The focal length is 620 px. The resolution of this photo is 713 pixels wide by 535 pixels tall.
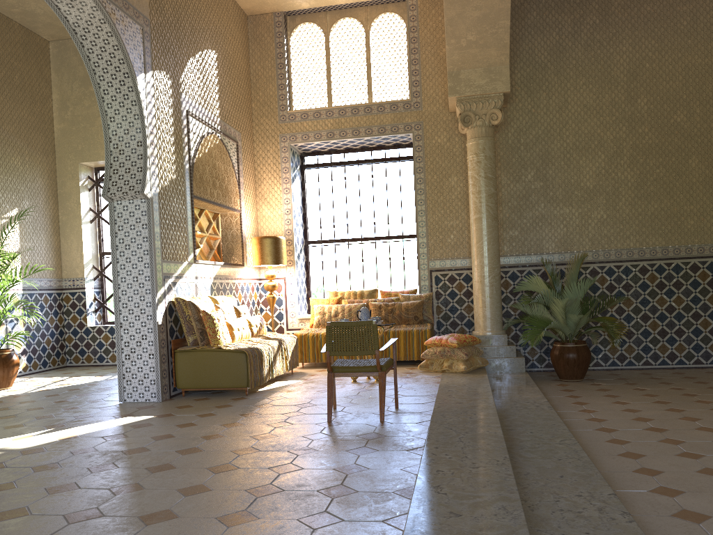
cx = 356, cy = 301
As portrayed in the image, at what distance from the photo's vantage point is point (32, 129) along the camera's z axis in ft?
47.0

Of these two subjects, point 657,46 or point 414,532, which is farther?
point 657,46

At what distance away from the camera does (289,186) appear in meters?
14.1

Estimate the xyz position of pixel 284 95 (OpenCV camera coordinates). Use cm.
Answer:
(-165, -470, 1407)

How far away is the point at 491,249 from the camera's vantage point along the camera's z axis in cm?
1250

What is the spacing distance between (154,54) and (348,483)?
7764 millimetres

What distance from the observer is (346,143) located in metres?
14.2

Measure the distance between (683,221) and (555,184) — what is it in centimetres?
267

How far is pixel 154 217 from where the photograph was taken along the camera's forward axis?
9467 millimetres

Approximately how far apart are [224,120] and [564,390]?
8399 mm

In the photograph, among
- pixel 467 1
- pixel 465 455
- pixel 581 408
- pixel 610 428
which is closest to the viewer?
pixel 465 455

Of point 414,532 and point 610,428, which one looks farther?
point 610,428

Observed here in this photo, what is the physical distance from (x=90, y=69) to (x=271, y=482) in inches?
276

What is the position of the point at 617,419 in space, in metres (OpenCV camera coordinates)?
(3.60, 1.62, 8.48)

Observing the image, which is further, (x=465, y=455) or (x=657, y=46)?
(x=657, y=46)

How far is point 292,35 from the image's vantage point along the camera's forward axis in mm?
14276

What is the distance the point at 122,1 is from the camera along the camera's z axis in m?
8.83

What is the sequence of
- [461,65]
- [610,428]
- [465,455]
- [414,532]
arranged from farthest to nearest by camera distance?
[461,65], [610,428], [465,455], [414,532]

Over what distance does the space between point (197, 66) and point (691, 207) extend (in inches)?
400

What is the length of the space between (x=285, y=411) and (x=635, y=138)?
9498mm

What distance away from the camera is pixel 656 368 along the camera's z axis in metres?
12.9

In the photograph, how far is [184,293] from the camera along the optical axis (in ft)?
34.0

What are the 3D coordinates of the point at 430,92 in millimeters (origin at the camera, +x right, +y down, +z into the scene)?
(1626, -4594, 13515)
